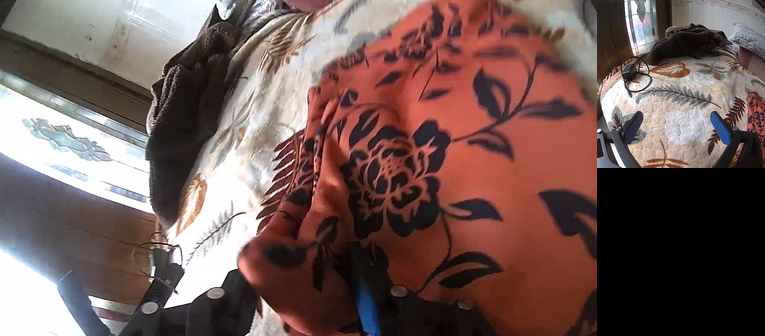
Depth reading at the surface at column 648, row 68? Somewhere near 0.310 m.
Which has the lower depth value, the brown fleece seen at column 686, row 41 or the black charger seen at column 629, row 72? The nearer one is the black charger.
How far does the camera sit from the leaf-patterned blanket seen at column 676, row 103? Looks like 0.206 m.
